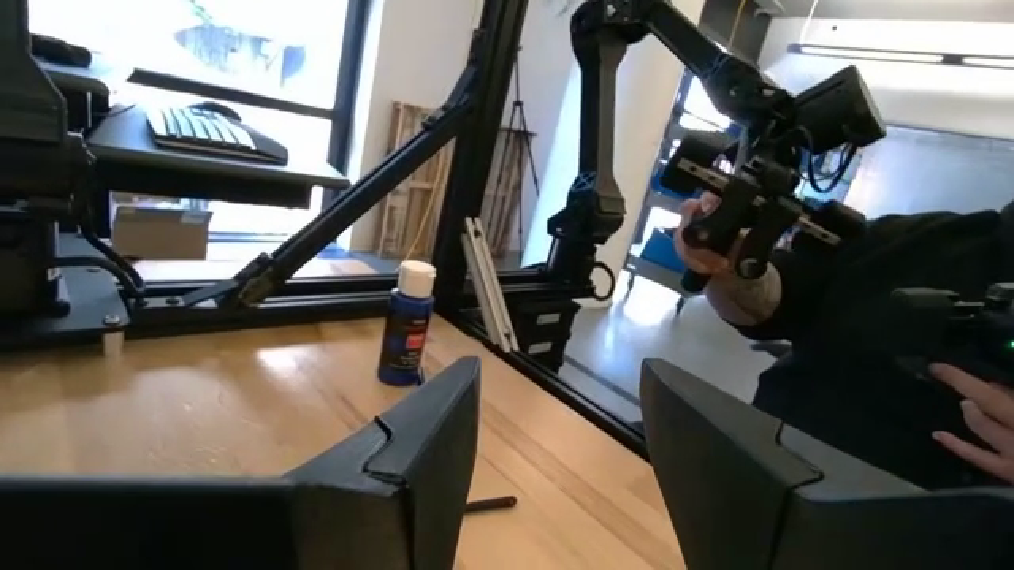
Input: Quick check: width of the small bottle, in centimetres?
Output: ~3.1 cm.
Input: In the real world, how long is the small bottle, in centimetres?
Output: ~10.2 cm.
